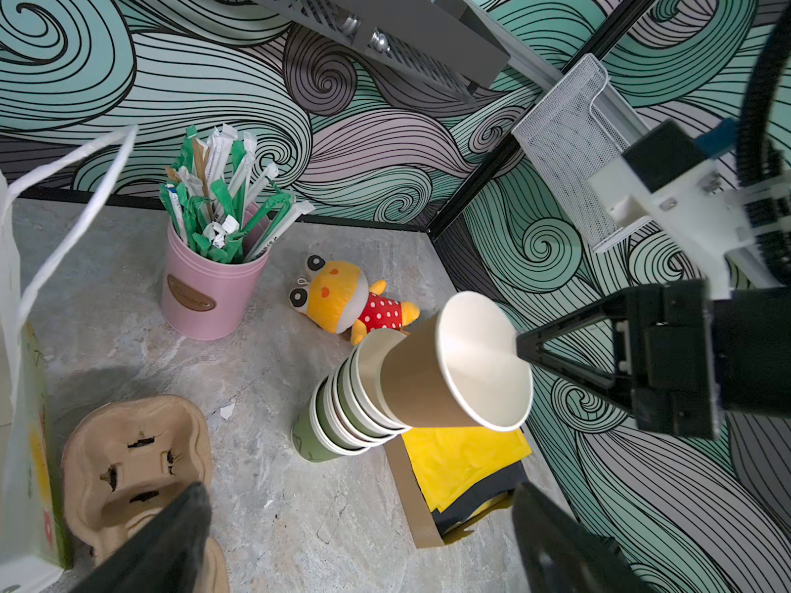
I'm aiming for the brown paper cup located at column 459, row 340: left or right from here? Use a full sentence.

The brown paper cup located at column 459, row 340 is positioned to the gripper's right.

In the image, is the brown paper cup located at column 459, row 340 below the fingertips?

No.

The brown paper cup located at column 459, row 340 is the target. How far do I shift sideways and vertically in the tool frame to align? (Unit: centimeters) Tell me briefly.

It's 7.2 cm to the right and 3.8 cm down.

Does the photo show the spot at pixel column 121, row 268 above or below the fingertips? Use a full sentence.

In the photo, the spot at pixel column 121, row 268 is above the fingertips.

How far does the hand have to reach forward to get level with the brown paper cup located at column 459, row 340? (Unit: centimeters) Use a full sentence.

Moving straight along its axis, the tool tip reaches the level of the brown paper cup located at column 459, row 340 after 13.7 cm.

